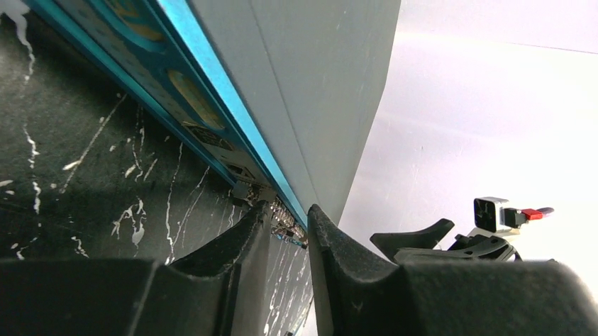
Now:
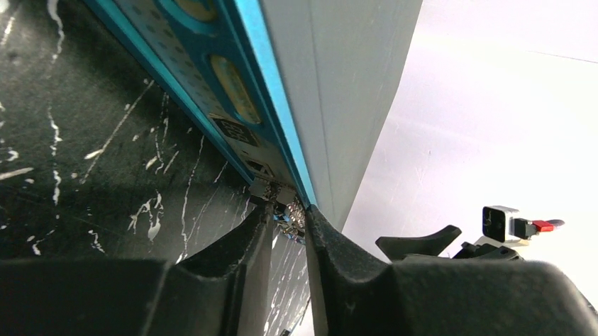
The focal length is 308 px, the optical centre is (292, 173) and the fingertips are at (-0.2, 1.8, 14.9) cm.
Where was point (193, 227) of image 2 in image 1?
[178, 231]
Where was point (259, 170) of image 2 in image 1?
[240, 173]
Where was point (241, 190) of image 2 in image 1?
[226, 194]
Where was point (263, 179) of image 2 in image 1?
[245, 182]
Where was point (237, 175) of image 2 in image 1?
[221, 179]
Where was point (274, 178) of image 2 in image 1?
[255, 180]
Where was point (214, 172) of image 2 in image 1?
[196, 177]
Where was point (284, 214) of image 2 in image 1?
[269, 214]
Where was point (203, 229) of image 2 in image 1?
[190, 232]
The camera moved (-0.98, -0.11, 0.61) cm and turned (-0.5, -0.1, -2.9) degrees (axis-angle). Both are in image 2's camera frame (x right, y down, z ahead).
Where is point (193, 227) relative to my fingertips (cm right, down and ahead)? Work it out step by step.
Match in image 1: (178, 231)
Lens distortion: small
Corrected for the turn = (178, 231) rotated by (0.5, 0.1, 2.9) degrees = (176, 222)
Disparity in x = 176 - 193 = -17 px
Pixels from centre = 176 - 292 = -116 px
Depth = (focal length * move right - pixels from centre * move ahead) / disparity = (308 * (-0.98) - (-116) * 0.61) / (-17) = (-301.84 - (-70.76)) / (-17) = -231.08 / (-17) = 13.6 cm
Right of the camera = (x - centre x) * depth / focal length = (193 - 292) * 13.6 / 308 = -4.4 cm
Down from the camera = (y - centre y) * depth / focal length = (227 - 173) * 13.6 / 308 = 2.4 cm
Offset = (right, down, depth) - fingertips = (-4.4, 2.4, 13.6) - (-0.2, 1.8, 14.9) = (-4.2, 0.6, -1.3) cm
Is that point where the fingertips would close? maybe
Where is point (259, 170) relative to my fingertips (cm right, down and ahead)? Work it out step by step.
Match in image 1: (240, 173)
Lens distortion: small
Corrected for the turn = (240, 173) rotated by (0.5, 0.1, 2.9) degrees = (241, 168)
Disparity in x = 241 - 259 = -18 px
Pixels from centre = 241 - 292 = -51 px
Depth = (focal length * move right - pixels from centre * move ahead) / disparity = (308 * (-0.98) - (-51) * 0.61) / (-18) = (-301.84 - (-31.11)) / (-18) = -270.73 / (-18) = 15.0 cm
Right of the camera = (x - centre x) * depth / focal length = (259 - 292) * 15.0 / 308 = -1.6 cm
Down from the camera = (y - centre y) * depth / focal length = (170 - 173) * 15.0 / 308 = -0.1 cm
Offset = (right, down, depth) - fingertips = (-1.6, -0.1, 15.0) - (-0.2, 1.8, 14.9) = (-1.4, -1.9, 0.1) cm
Is that point where the fingertips would close? no
